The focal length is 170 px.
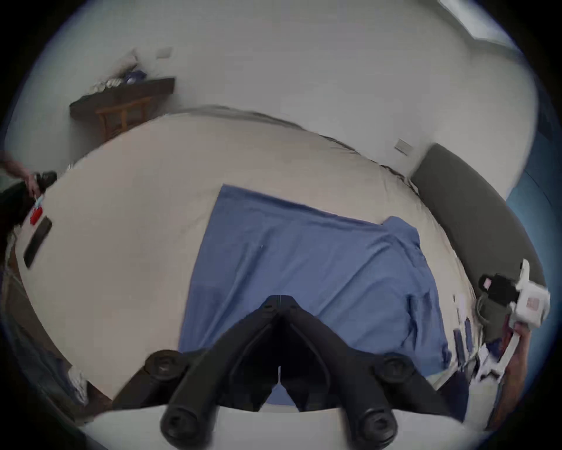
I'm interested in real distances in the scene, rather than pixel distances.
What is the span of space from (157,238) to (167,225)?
0.033 m

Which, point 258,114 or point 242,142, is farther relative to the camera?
point 258,114

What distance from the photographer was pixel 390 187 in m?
0.848

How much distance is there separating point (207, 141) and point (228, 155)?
0.148 meters

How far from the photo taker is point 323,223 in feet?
1.317

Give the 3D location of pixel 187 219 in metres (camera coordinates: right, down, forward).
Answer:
(-0.180, -0.011, 0.289)

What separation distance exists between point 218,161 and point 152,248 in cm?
33.7

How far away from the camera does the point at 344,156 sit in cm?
95.4

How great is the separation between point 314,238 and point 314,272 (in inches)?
3.41

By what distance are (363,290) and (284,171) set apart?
0.422 m

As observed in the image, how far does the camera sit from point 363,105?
92.9 cm

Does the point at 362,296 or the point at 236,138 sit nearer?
the point at 362,296

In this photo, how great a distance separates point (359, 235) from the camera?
41.7 cm

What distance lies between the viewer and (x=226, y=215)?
327 millimetres

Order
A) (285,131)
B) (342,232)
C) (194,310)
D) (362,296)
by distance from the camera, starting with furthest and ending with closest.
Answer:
(285,131)
(342,232)
(362,296)
(194,310)

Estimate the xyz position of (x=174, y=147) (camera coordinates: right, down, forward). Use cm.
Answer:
(-37.6, -27.4, 46.4)

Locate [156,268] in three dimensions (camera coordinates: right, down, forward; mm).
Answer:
(-195, 67, 207)

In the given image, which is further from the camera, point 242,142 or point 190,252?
point 242,142

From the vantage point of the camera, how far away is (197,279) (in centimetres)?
22.2

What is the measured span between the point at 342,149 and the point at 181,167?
3.406 ft

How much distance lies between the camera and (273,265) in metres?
0.282

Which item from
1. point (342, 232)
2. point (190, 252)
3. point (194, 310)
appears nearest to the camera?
point (194, 310)

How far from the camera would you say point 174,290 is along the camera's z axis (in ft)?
0.650
